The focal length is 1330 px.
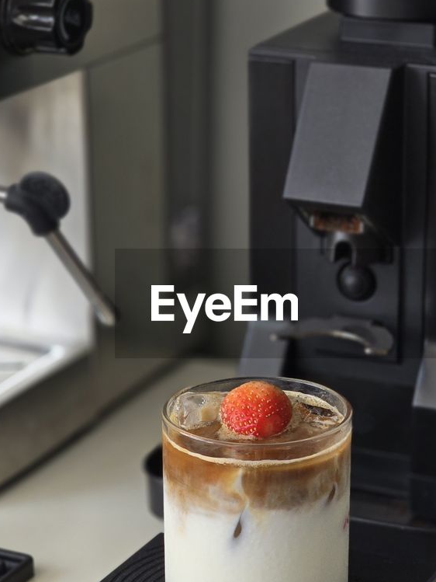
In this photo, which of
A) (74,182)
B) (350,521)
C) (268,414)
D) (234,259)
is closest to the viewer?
(268,414)

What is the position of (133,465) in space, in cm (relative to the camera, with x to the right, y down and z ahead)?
(-7, 14, 109)

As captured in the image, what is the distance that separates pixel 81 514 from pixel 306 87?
0.36 m

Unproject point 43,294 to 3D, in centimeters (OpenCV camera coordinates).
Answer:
(-15, 0, 114)

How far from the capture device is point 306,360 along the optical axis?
3.28ft

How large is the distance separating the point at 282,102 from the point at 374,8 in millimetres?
91

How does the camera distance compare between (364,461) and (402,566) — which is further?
(364,461)

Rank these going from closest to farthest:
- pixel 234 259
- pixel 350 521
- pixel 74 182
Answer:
pixel 350 521 < pixel 74 182 < pixel 234 259

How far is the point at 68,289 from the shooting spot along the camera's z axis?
1.13m

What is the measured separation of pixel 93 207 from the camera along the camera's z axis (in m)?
1.11

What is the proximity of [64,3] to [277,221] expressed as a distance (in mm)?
216

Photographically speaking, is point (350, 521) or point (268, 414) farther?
point (350, 521)

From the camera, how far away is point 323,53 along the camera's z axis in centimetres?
91

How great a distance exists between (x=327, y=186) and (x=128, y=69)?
331 mm

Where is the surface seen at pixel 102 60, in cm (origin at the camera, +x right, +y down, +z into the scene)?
(-9, -19, 109)

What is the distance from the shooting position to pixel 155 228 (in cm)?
122

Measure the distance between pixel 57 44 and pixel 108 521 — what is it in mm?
353

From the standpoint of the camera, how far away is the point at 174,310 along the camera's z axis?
4.17 feet

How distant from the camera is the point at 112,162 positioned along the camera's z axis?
1.14 meters

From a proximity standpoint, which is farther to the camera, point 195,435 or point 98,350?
point 98,350

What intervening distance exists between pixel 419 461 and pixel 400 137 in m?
0.23

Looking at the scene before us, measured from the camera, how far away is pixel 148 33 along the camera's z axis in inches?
45.4

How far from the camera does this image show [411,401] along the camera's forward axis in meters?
0.97
